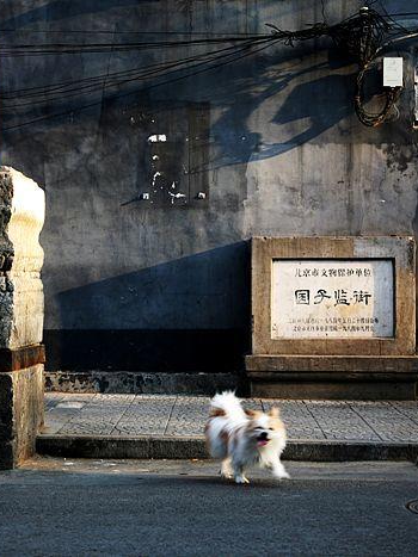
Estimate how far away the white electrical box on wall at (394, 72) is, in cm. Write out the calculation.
Opposite edges: (392, 57), (392, 88)
Actual size: about 35.9 cm
Apparent size = 88 - 57 = 31 px
Focal length: about 1030 px
Depth = focal length * actual size / apparent size = 1030 * 35.9 / 31 = 1192.8 cm
